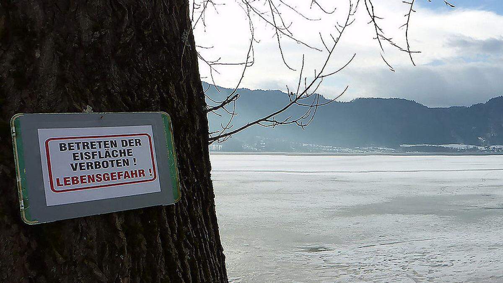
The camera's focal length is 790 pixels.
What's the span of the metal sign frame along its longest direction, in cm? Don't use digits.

forty centimetres

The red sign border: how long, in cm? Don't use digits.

twenty-six centimetres

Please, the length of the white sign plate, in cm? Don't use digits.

twenty-nine centimetres

